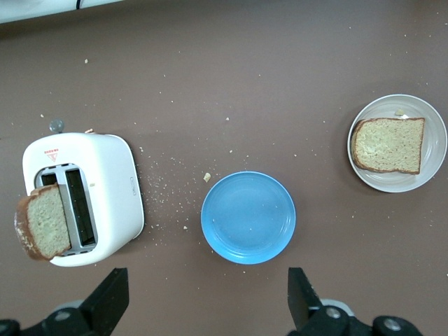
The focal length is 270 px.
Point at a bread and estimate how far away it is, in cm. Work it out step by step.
Location: (386, 143)
Edge pixels: (352, 141), (421, 146)
Size in pixels = sqrt((421 - 352)^2 + (146 - 141)^2) = 69 px
Physical size: about 14.2 cm
Distance = focal length * physical size / size in pixels = 270 * 14.2 / 69 = 55.6 cm
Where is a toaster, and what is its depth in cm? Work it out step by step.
Location: (92, 167)
Edge pixels: (71, 133), (98, 261)
Size in pixels = sqrt((98 - 71)^2 + (261 - 133)^2) = 131 px
Physical size: about 21.3 cm
Distance = focal length * physical size / size in pixels = 270 * 21.3 / 131 = 43.9 cm
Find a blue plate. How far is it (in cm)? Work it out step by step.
Location: (248, 215)
Edge pixels: (206, 196), (290, 238)
Size in pixels = sqrt((290 - 206)^2 + (238 - 196)^2) = 94 px
Physical size: about 19.6 cm
Distance = focal length * physical size / size in pixels = 270 * 19.6 / 94 = 56.3 cm
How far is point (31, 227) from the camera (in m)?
0.374
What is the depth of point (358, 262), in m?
0.587
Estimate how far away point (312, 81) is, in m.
0.566
